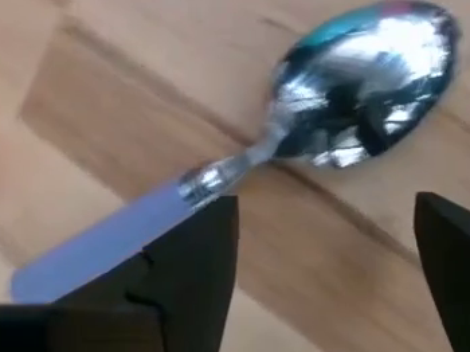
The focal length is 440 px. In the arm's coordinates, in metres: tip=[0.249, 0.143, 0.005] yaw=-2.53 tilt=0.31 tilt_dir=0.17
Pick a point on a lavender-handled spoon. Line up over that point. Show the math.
Lavender-handled spoon: at (294, 137)
Spot straight below the gripper: (339, 195)
Error right in the image ≈ -0.010 m
Error up in the image ≈ 0.018 m
Image right, in the arm's axes = (cos(yaw), sin(yaw)) = (cos(-2.53), sin(-2.53)) = (-0.819, -0.574)
Image up, in the arm's axes = (-sin(yaw), cos(yaw)) = (0.574, -0.819)
Move = error right × image right + error up × image up = -0.010 × (-0.819, -0.574) + 0.018 × (0.574, -0.819) = (0.019, -0.009) m
New position = tip + move = (0.249, 0.143) + (0.019, -0.009) = (0.268, 0.134) m
Distance to move = √(0.019² + (-0.009)²) = 0.021 m
Lined up already (within 0.02 m)? 0.021 ≥ 0.02, so no
